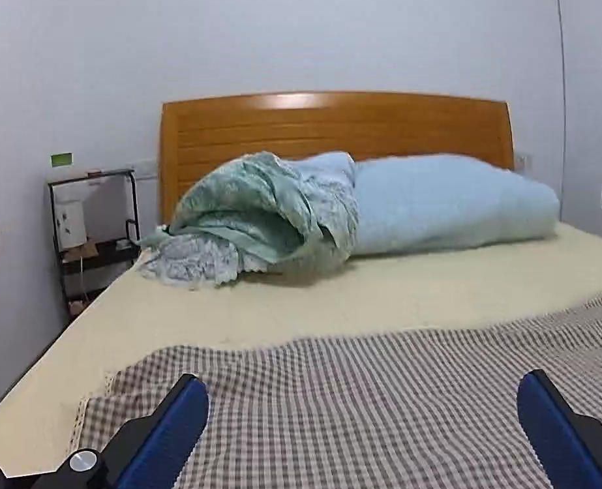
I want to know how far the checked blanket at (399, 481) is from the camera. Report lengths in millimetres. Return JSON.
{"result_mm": 354}

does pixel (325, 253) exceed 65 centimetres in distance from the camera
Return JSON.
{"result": true}

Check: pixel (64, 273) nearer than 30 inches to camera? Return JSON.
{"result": false}

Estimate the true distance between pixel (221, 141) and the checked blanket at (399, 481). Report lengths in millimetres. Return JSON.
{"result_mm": 1576}

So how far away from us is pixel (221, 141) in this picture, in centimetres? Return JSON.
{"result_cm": 170.1}

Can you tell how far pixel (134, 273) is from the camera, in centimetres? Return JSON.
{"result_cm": 112.9}

